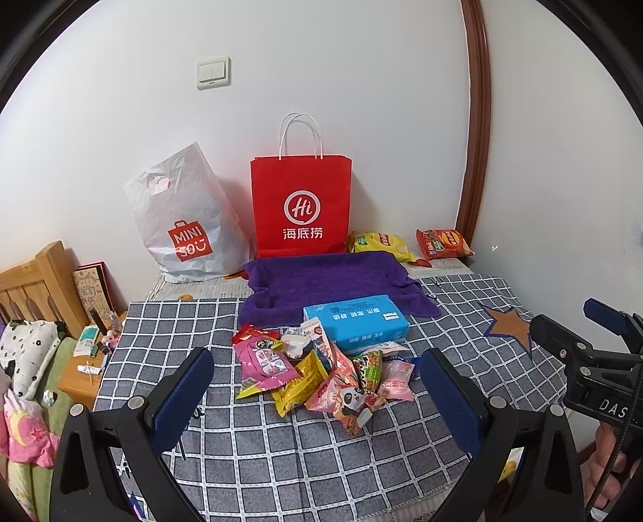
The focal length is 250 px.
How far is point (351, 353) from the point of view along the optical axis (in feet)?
1.214

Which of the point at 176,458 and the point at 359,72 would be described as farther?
the point at 359,72

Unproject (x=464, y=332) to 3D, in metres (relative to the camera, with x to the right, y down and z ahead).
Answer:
(0.284, 0.104, 0.409)

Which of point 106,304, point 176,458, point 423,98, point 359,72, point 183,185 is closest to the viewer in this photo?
point 176,458

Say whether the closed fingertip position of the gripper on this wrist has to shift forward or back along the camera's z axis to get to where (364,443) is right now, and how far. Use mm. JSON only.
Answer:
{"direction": "forward", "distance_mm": 119}

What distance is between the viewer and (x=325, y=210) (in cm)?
57.0

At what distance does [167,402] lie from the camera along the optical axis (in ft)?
0.209

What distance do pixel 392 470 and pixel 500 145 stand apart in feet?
2.838

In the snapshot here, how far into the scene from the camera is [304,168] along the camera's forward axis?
1.673 feet

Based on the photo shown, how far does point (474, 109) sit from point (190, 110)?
33.43 inches

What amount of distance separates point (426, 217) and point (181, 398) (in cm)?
83.7

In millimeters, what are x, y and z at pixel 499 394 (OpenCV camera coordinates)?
(288, 183, 280)

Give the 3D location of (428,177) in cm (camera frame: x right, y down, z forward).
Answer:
(35.2, -32.2, 68.3)

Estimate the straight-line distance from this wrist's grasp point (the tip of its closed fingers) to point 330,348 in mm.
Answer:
194

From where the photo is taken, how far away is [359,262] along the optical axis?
0.626m

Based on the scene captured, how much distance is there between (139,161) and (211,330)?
517mm

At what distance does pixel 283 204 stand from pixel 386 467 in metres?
0.538

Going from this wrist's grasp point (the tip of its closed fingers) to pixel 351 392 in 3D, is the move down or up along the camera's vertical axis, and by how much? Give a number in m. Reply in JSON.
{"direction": "down", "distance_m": 0.097}

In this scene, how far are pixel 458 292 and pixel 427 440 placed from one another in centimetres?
39.5

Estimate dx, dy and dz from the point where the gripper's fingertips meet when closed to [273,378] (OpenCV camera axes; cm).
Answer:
(-5.6, 9.3, 16.6)

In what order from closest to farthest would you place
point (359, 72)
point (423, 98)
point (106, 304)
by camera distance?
point (359, 72)
point (423, 98)
point (106, 304)

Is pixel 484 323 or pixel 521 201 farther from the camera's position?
pixel 521 201

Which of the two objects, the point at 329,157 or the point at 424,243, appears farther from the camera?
the point at 424,243

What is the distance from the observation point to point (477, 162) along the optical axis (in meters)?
0.629

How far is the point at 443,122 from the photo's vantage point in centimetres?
58.3

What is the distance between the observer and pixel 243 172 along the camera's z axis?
0.584 metres

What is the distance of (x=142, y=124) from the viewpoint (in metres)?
0.436
